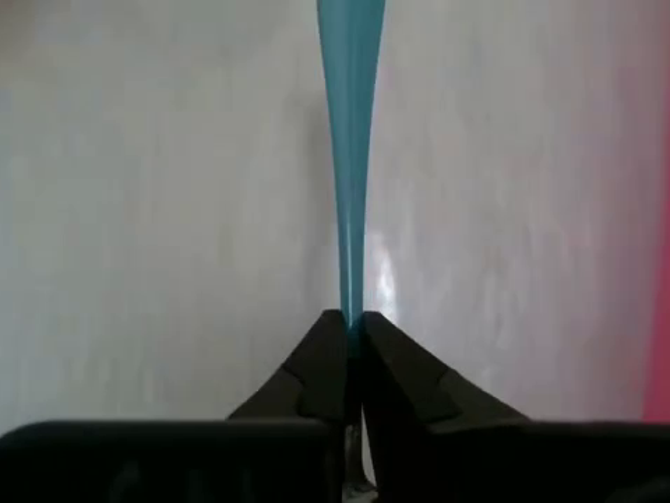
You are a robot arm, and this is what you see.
Checking point (x=260, y=80) against point (x=144, y=369), the one with less depth is point (x=144, y=369).
Seen from the camera, point (x=574, y=102) lies at a depth of 6.8 inches.
The distance between the lens and point (x=38, y=70) is 6.1 inches.
